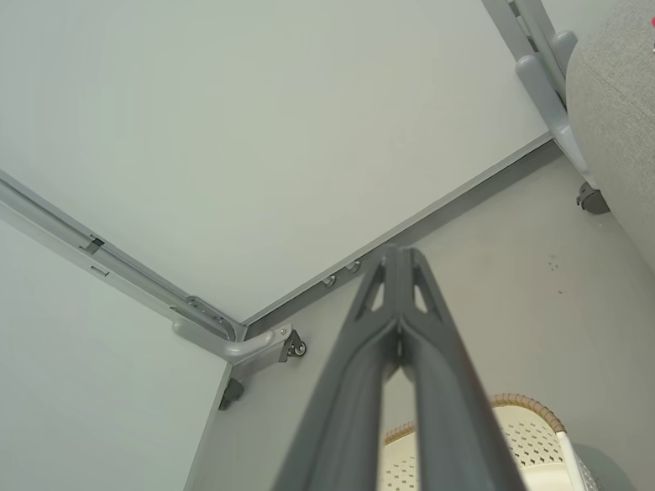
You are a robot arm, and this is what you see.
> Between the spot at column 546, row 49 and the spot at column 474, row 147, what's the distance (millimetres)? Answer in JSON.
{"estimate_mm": 213}
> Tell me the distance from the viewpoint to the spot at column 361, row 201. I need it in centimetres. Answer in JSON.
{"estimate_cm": 90.2}
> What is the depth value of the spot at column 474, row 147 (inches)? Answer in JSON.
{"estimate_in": 31.0}
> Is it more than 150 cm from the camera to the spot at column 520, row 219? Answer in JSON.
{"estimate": false}
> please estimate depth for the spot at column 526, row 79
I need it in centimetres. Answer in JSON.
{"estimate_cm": 68.1}
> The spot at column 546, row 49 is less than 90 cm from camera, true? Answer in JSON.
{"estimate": true}
